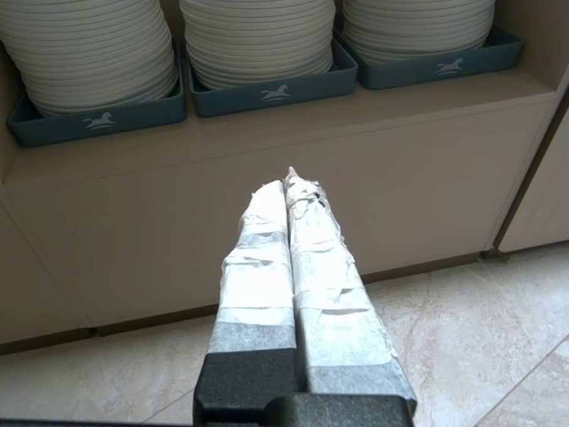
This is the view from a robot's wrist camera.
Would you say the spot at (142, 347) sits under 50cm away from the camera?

Nope.

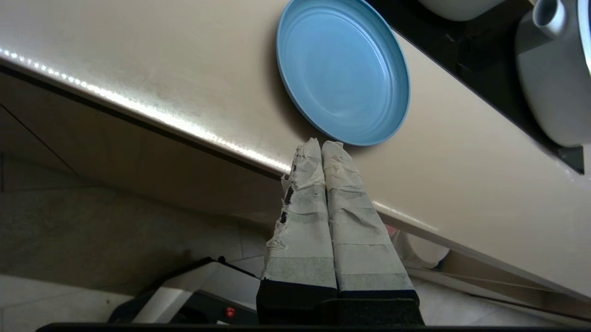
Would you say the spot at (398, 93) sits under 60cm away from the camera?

Yep.

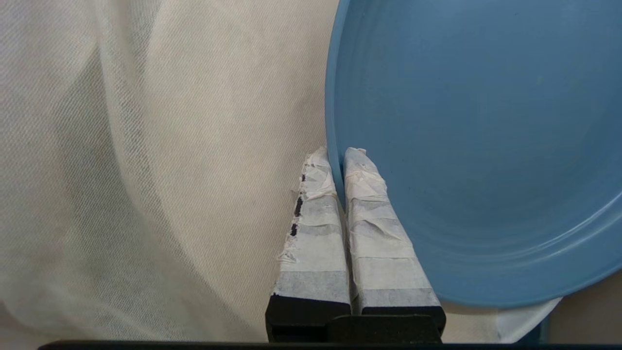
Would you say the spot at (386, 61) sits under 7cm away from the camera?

Nope.

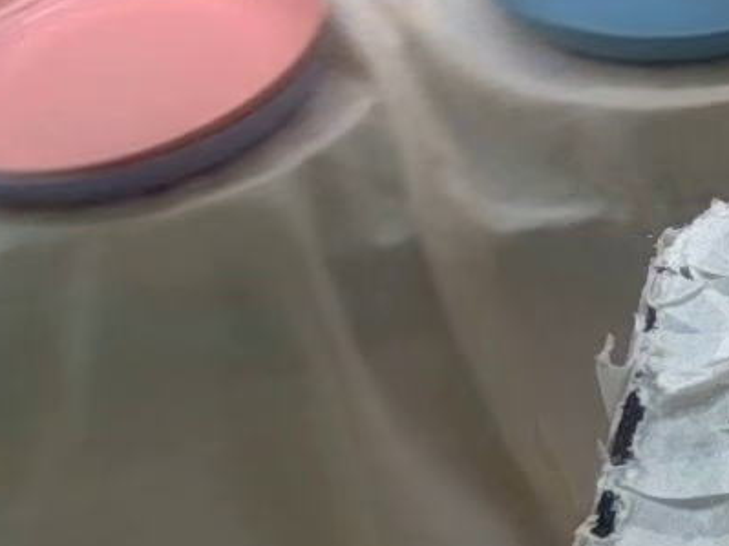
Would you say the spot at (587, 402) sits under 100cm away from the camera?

Yep.

